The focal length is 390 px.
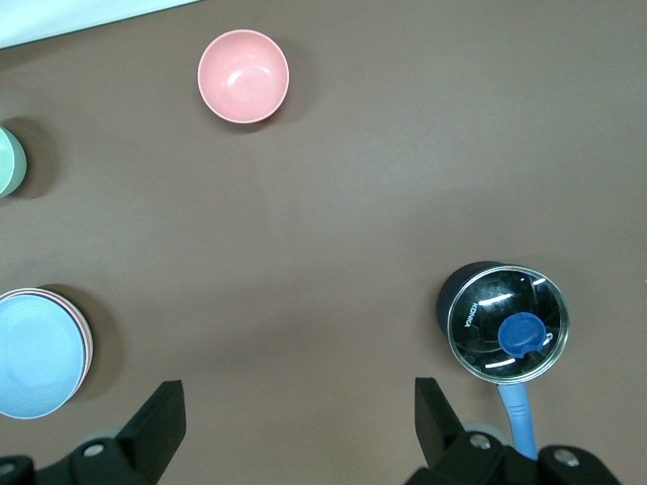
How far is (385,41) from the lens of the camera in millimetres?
613

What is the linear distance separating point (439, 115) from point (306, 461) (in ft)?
2.042

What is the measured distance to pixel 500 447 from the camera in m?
0.103

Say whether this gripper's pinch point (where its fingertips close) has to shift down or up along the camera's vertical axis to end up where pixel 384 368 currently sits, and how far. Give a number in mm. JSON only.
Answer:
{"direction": "down", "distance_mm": 149}

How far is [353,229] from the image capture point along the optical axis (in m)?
0.639

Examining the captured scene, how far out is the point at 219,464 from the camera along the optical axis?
0.684 metres

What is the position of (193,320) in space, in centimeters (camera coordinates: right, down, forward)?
(-22.6, 13.1, 66.5)

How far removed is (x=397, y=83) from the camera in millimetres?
618

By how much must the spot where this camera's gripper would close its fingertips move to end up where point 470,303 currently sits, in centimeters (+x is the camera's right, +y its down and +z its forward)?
(21.8, 2.6, 39.5)

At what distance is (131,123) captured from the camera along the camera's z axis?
2.112 feet

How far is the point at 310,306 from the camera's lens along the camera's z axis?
65.3cm

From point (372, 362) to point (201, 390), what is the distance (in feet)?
0.980

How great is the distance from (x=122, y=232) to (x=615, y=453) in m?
0.909

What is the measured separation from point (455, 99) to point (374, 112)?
0.129 meters

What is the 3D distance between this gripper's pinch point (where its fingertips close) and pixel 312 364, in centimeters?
51.8

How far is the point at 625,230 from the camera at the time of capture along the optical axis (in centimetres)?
62.1

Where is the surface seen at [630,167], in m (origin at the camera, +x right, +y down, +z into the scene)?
(0.481, -0.122, 0.612)

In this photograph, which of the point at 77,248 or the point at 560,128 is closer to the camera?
the point at 560,128

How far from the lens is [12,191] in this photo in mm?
630

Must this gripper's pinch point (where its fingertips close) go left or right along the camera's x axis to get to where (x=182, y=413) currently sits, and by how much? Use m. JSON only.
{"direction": "left", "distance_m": 0.044}

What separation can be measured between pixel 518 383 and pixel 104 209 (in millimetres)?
719

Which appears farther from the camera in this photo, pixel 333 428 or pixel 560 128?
pixel 333 428

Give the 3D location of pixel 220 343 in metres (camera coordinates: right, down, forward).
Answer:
(-0.179, 0.169, 0.666)

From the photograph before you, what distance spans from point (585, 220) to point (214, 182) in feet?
1.983
